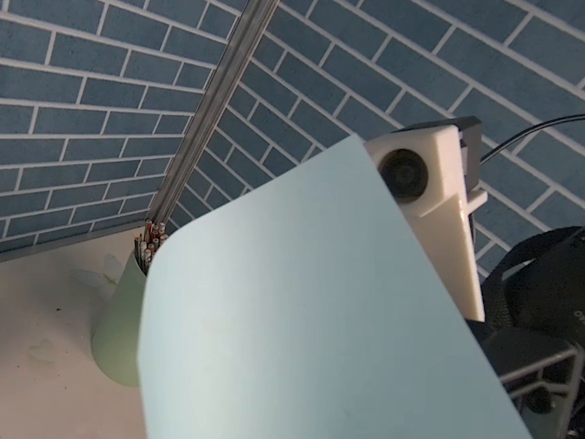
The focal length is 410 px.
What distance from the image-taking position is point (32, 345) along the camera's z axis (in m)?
0.42

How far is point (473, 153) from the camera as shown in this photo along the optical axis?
18.7cm

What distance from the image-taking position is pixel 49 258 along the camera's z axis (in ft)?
1.77

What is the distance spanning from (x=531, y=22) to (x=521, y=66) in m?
0.04

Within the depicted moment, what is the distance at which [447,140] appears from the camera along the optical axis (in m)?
0.18

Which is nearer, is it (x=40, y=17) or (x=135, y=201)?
(x=40, y=17)

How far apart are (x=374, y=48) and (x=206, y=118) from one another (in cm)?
27.9

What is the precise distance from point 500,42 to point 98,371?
0.62 metres

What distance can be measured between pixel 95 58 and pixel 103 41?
2.1 centimetres

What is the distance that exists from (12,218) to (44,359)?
0.21 metres

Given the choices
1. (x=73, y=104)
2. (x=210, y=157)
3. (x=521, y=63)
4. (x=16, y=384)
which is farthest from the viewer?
(x=210, y=157)

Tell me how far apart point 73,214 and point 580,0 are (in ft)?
2.23

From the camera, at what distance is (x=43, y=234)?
22.45 inches

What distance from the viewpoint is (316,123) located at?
707 millimetres

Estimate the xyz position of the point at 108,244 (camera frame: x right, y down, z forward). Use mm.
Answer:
(-316, 38, 649)

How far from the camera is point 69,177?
0.55 m

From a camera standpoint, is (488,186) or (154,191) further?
(154,191)

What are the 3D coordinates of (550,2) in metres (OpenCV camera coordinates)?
(0.268, -0.219, 0.599)

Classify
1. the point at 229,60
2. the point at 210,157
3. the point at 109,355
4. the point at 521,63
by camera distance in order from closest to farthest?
the point at 109,355
the point at 521,63
the point at 229,60
the point at 210,157

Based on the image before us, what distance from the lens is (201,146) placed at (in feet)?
2.54

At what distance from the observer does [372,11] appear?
66.1 cm

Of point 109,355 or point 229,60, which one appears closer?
point 109,355

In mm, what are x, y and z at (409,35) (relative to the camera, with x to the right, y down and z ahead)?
(139, -223, 650)
